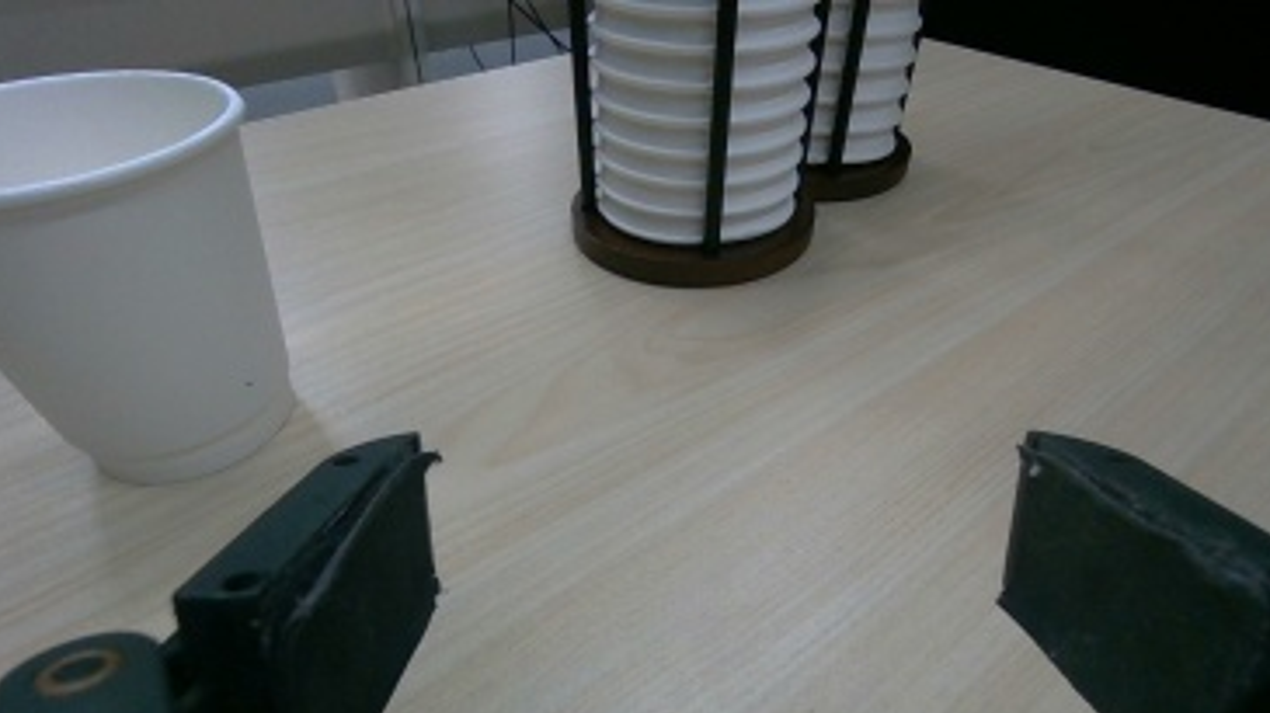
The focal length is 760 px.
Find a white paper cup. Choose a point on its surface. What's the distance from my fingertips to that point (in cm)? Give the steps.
Where the fingertips would meet: pixel (724, 468), depth ≈ 11.4 cm
White paper cup: pixel (95, 259), depth ≈ 16.7 cm
Forward = object depth − fingertip depth = 16.7 − 11.4 = 5.3 cm
Right of the fingertips ≈ -13.6 cm
Down from the fingertips ≈ -4.3 cm
Distance = √(forward² + right² + down²) = √(5.3² + (-13.6)² + (-4.3)²) = 15.2 cm
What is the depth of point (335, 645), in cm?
7.2
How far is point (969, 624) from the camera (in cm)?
18.4
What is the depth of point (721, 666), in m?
0.17
